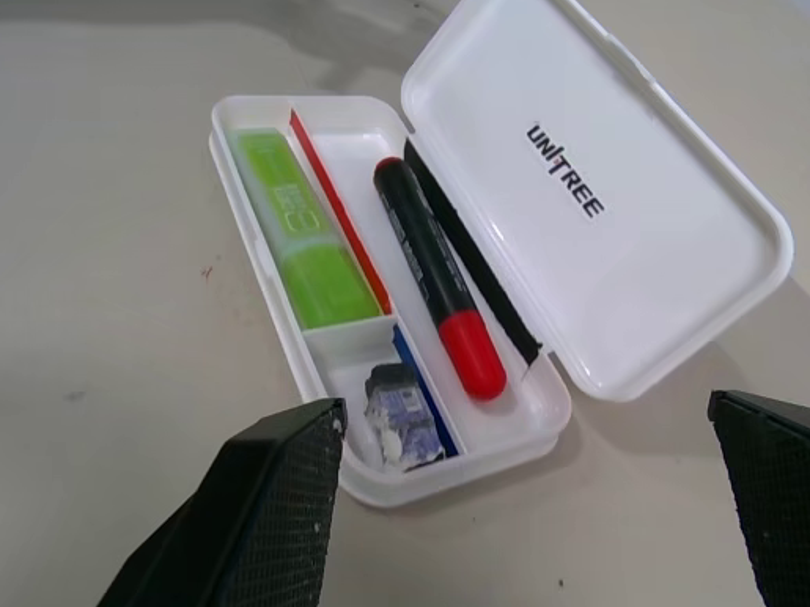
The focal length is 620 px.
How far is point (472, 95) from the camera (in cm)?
28.0
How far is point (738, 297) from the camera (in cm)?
20.5
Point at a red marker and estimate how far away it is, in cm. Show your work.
Pixel: (460, 323)
Edges: (419, 287), (458, 270)
Size in the image = sqrt((458 - 419)^2 + (287 - 270)^2) = 43 px
Actual size: about 1.8 cm
Depth = focal length * actual size / size in the image = 620 * 1.8 / 43 = 26.0 cm
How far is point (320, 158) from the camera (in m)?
0.280
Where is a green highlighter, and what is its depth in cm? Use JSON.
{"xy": [326, 286], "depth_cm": 23.0}
